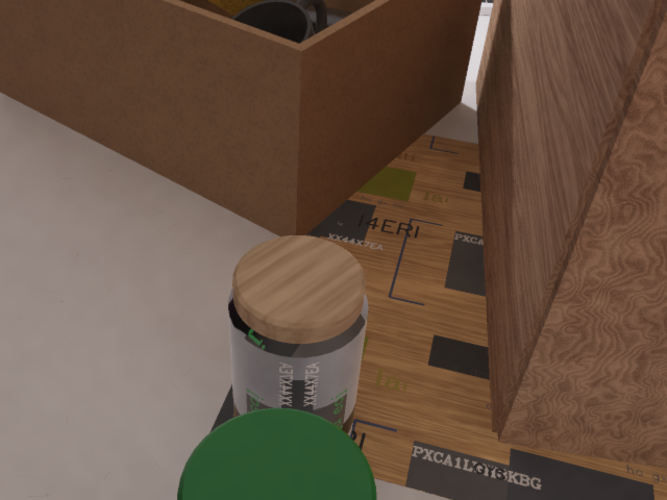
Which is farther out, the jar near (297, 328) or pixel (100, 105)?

pixel (100, 105)

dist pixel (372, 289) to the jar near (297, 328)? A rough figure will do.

~211 mm

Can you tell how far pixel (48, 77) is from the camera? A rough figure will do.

~654 mm

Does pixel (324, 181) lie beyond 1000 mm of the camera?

no

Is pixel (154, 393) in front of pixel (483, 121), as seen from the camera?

yes

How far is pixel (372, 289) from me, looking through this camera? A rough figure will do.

~537 mm

